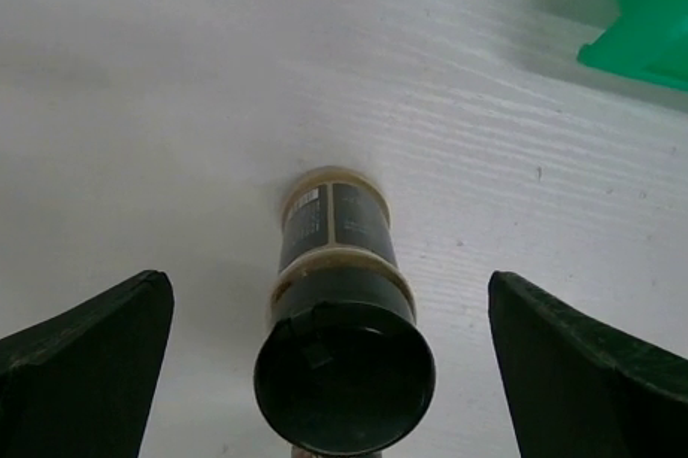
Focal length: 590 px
Edge to edge, the black cap at (342, 367) spans 3.9 cm.
Relative to the camera, the black cap at (342, 367) sits at a depth of 12.5 cm.
